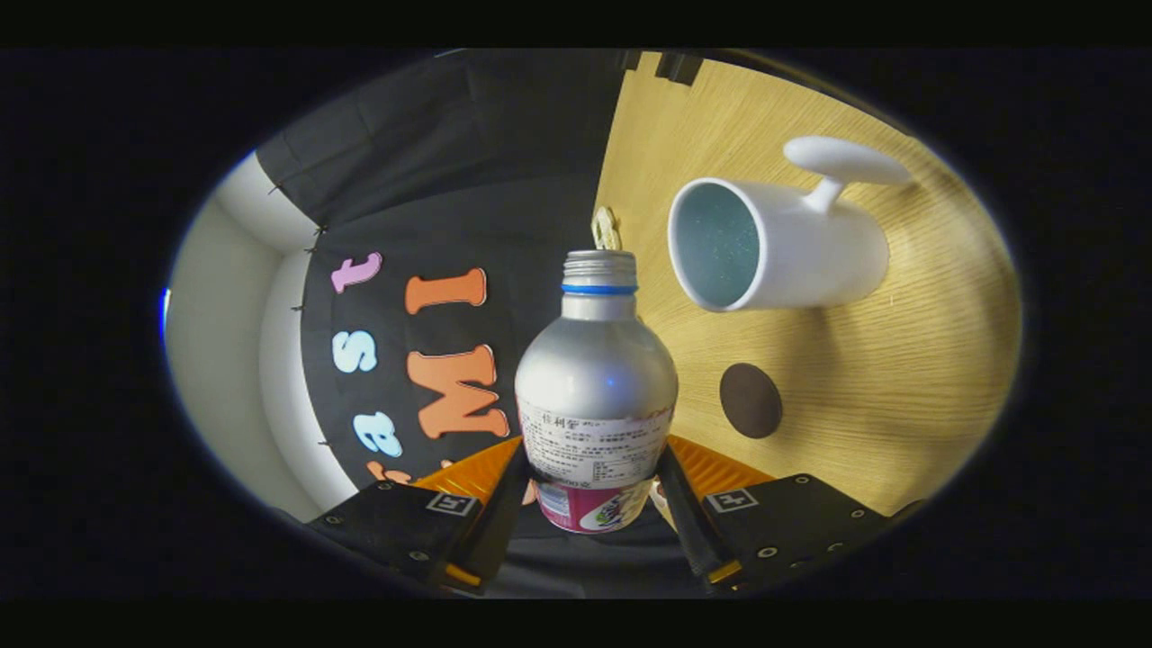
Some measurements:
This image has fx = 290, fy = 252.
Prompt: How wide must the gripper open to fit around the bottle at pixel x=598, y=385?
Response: My estimate is 58 mm.

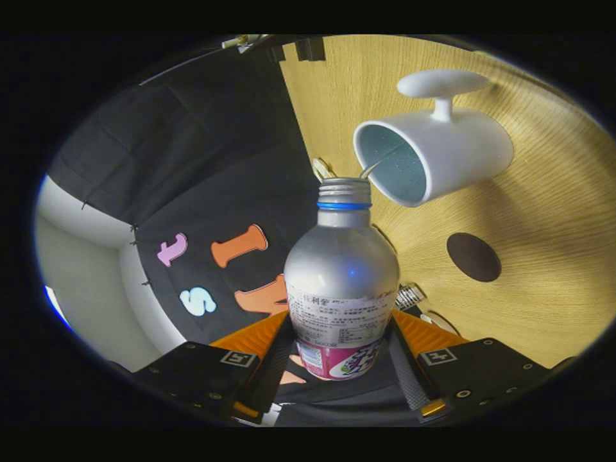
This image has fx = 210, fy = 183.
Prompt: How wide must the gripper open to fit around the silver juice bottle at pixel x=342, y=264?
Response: My estimate is 57 mm.

